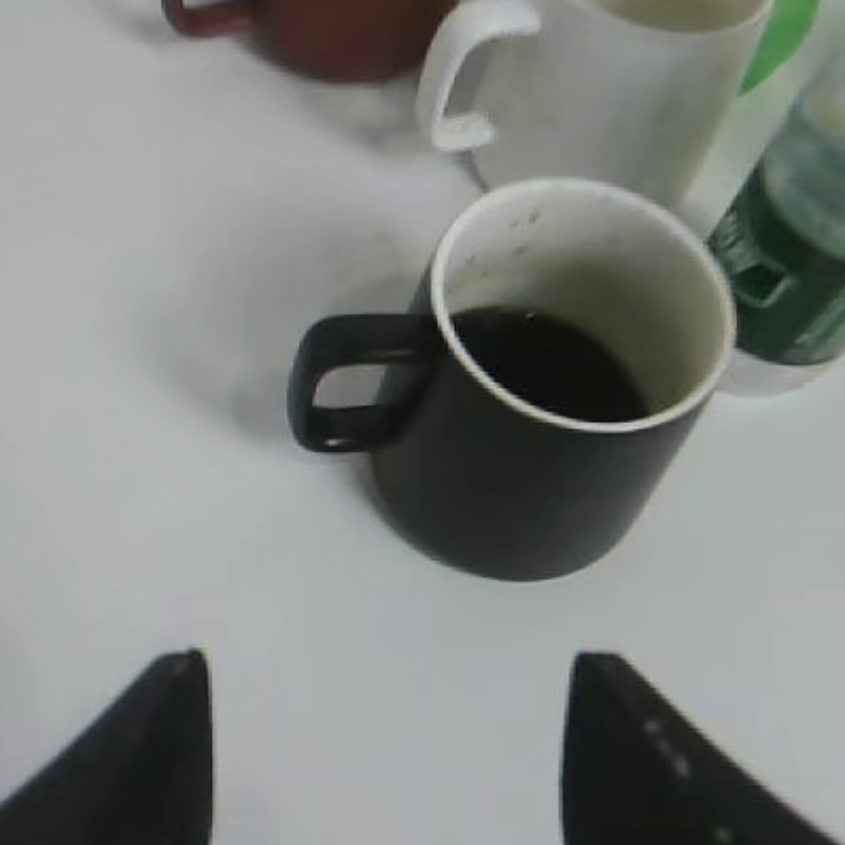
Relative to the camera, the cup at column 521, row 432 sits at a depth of 25.9 cm.
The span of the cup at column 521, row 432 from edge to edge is 11.7 cm.
